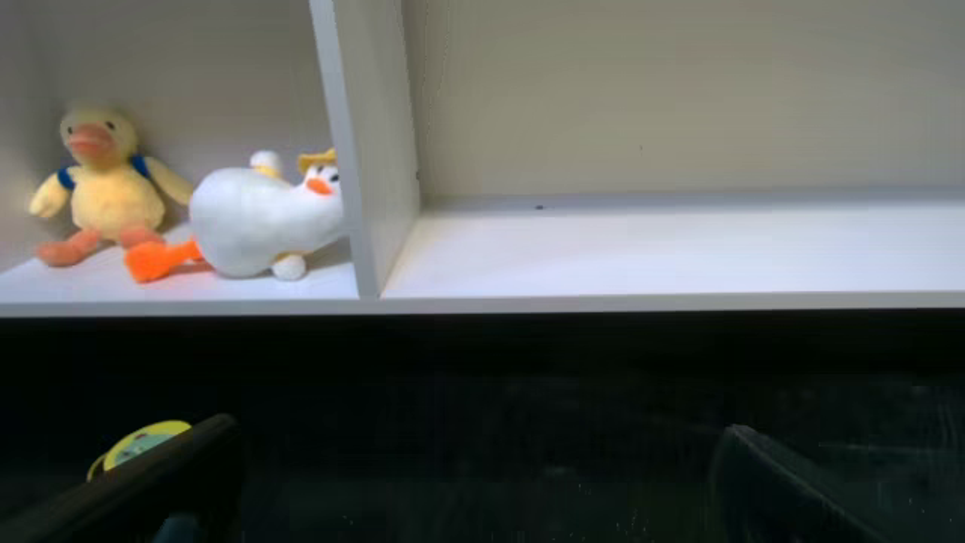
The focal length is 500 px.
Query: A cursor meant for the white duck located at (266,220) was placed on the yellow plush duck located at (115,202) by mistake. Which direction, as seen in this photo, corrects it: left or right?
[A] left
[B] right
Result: B
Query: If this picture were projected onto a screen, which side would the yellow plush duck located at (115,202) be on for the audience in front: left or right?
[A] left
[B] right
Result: A
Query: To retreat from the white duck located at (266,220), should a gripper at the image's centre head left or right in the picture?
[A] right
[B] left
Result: A
